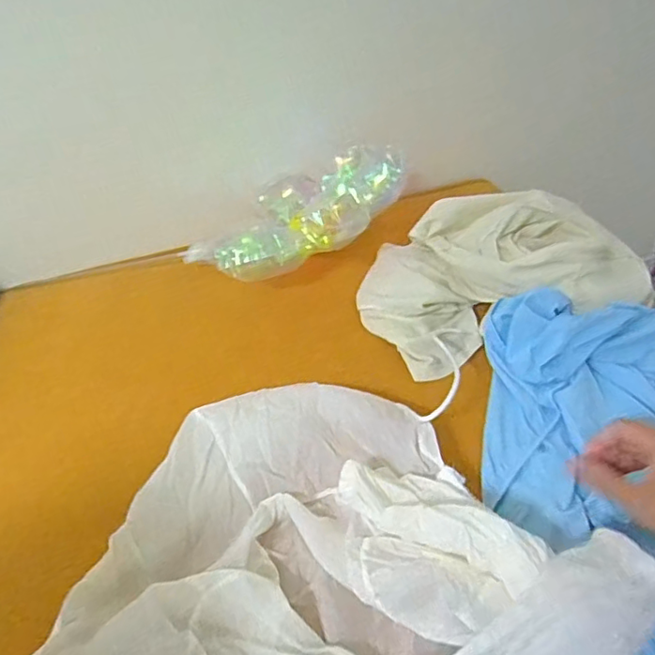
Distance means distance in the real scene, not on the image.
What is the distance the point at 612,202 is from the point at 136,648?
4.295 ft

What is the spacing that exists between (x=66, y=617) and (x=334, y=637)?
0.217 meters

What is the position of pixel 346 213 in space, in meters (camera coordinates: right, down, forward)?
(0.025, -0.146, 0.731)

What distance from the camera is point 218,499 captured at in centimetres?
56.4

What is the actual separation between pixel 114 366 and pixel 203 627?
359 mm

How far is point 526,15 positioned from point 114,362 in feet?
3.511

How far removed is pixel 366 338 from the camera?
0.725 meters

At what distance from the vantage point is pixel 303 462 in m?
0.576

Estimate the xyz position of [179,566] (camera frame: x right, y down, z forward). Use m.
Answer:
(-0.128, 0.207, 0.530)

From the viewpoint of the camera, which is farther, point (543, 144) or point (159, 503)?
point (543, 144)

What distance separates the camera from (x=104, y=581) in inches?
20.43

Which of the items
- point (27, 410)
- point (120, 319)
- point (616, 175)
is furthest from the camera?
point (616, 175)

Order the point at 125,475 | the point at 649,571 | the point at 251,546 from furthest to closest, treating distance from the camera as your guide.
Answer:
1. the point at 125,475
2. the point at 251,546
3. the point at 649,571

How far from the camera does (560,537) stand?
49.8cm

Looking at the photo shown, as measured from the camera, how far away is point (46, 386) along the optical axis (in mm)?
725

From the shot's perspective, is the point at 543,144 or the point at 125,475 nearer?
the point at 125,475

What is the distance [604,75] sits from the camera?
44.68 inches

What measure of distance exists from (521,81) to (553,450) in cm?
100.2

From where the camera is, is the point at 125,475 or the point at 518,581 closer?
the point at 518,581

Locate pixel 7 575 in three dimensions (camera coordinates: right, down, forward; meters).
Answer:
(-0.290, 0.224, 0.563)

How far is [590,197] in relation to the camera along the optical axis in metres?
1.361

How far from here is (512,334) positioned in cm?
63.6

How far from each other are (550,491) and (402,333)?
243 mm
